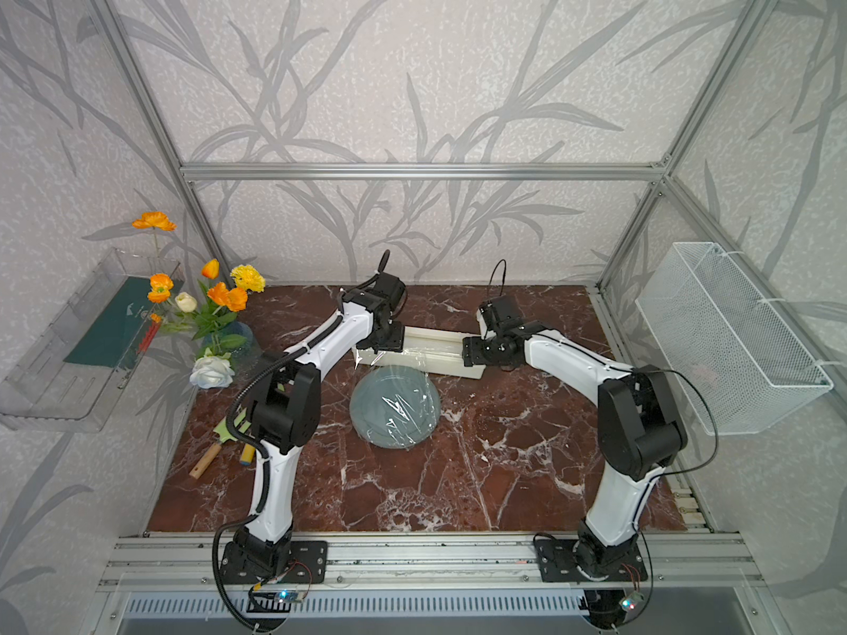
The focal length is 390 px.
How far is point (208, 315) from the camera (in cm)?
79.0
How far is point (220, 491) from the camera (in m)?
0.841
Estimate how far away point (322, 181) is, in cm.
100.4
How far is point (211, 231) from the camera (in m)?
1.084
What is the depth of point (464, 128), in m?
0.908
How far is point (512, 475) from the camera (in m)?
0.861
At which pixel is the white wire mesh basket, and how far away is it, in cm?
(748, 377), 61.9 cm
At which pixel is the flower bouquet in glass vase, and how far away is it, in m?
(215, 321), 0.854 m
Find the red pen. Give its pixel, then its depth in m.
(151, 333), 0.708 m
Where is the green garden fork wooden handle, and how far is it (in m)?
(211, 452), 0.880 m
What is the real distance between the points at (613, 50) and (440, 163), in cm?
40.8
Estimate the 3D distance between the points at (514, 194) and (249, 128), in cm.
67.6
